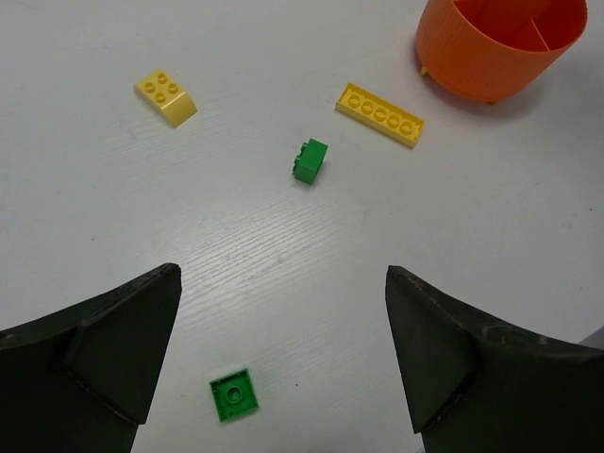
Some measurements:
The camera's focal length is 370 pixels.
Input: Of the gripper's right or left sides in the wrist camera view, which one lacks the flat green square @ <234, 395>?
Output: right
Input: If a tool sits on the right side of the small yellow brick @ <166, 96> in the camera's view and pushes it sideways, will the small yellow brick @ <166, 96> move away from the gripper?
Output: yes
